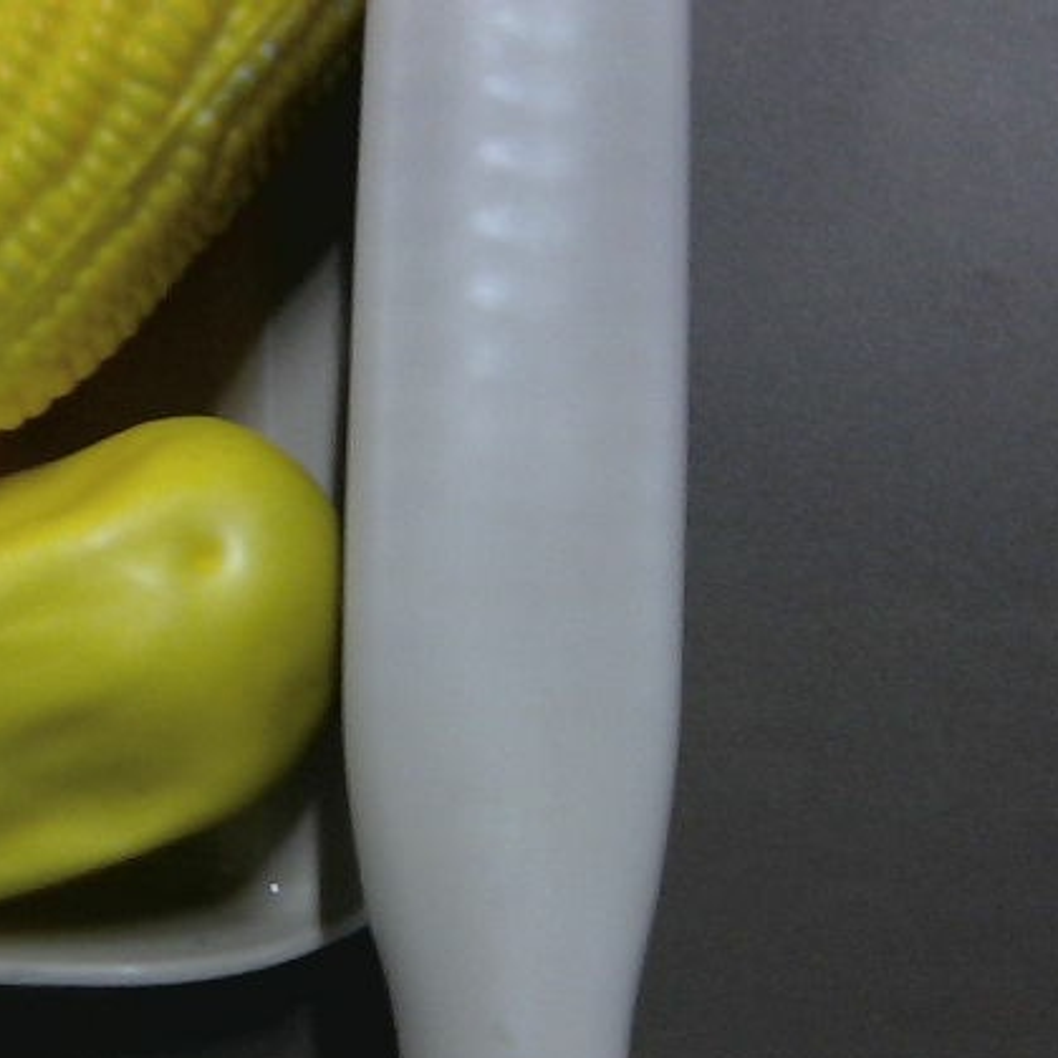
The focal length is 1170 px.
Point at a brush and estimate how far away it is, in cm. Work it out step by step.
Pixel: (511, 632)
Edges: (347, 602), (682, 608)
Apparent size = sqrt((682 - 347)**2 + (608 - 602)**2) = 335 px
Actual size ~ 3.8 cm
Depth = focal length * actual size / apparent size = 1170 * 3.8 / 335 = 13.3 cm
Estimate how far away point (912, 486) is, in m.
0.184
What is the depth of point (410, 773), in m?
0.126
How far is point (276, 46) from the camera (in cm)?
15.4
